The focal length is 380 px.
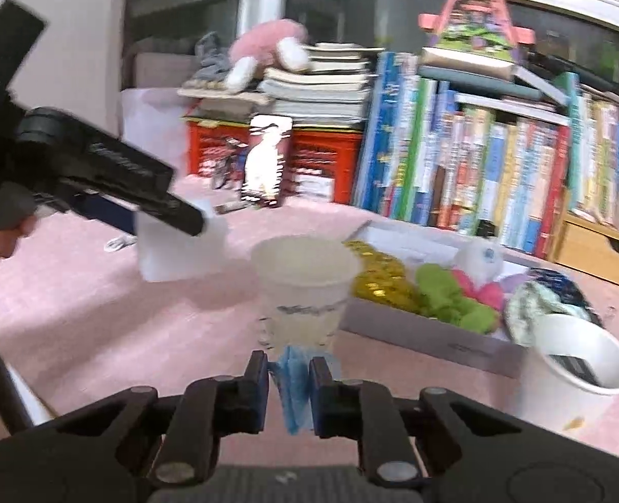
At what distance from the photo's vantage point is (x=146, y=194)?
0.597 feet

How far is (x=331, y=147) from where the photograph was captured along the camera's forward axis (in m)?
0.654

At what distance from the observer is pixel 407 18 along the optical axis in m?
0.797

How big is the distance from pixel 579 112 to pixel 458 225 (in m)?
0.316

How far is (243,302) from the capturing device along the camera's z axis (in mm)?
363

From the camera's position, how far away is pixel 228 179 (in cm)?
74.0

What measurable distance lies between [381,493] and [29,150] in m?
0.186

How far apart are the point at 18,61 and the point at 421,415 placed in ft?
0.702

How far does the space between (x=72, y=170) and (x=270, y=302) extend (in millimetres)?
140

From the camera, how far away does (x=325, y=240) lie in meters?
0.282

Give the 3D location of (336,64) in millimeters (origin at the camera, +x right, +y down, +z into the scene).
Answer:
(52, -335, 628)

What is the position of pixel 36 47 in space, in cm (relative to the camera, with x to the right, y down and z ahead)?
(-41.5, -32.7, 41.7)

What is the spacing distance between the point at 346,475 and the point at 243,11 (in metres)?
1.029

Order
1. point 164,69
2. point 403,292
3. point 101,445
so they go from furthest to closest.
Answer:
point 164,69 → point 403,292 → point 101,445

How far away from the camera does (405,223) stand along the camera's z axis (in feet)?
2.139

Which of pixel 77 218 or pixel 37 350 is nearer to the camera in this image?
pixel 37 350

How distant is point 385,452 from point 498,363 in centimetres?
26.9

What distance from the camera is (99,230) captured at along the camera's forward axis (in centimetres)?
49.9

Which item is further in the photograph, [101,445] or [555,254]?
[555,254]

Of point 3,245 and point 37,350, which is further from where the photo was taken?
point 37,350

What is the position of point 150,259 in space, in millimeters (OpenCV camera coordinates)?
(-112, 5, 255)

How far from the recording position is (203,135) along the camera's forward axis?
764 mm

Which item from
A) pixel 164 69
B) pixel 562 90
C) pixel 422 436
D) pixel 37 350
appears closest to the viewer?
pixel 422 436
